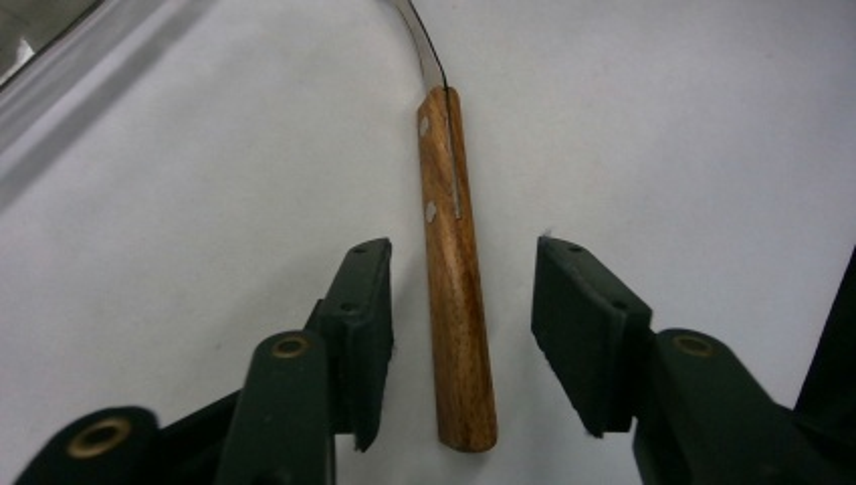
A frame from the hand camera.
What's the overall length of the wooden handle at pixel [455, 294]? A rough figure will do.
95mm
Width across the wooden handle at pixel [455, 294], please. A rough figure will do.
13mm
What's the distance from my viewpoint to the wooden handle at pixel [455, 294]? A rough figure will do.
110mm
